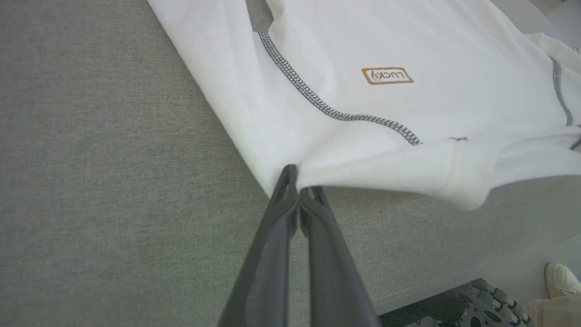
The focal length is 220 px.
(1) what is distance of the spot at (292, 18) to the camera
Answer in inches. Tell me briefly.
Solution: About 7.6 inches from the camera.
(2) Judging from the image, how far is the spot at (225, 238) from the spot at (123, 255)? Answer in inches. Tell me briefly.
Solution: I'd say 2.4 inches.
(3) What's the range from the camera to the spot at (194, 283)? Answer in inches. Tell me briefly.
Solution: Estimated at 5.4 inches.
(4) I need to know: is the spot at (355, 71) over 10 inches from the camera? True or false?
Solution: False
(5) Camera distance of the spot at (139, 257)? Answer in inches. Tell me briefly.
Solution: Its depth is about 5.2 inches.
